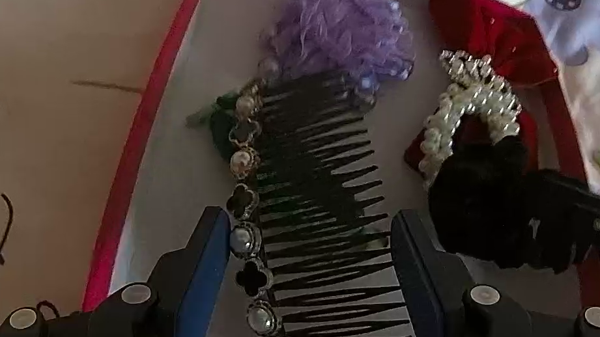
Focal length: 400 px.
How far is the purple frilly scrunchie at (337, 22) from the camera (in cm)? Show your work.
True size ≈ 6.9 cm
Opposite edges: (277, 13), (414, 53)
Size in pixels = sqrt((414 - 277)^2 + (53 - 13)^2) = 143 px
Depth = focal length * true size / size in pixels = 400 * 6.9 / 143 = 19.3 cm
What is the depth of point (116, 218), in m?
0.115
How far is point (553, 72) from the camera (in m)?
0.209
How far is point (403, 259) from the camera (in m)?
0.097
